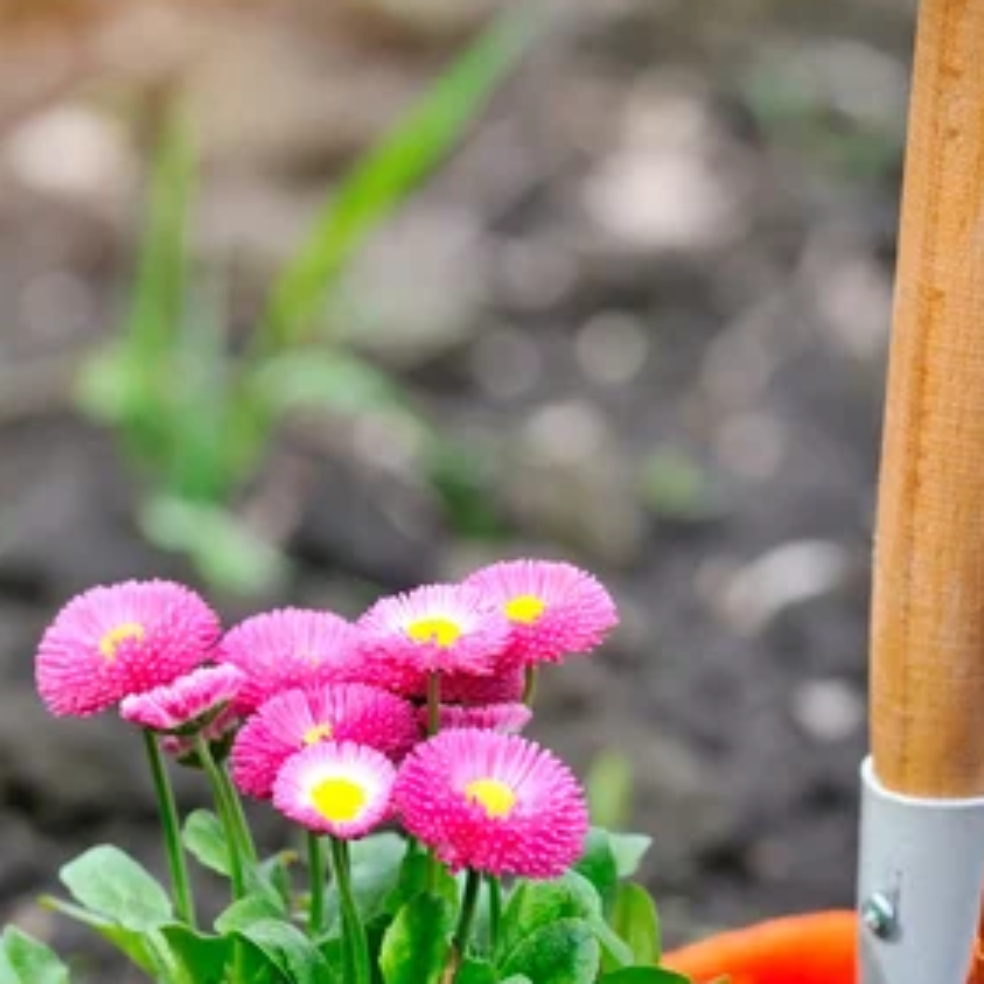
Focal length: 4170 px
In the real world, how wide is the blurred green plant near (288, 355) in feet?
0.5
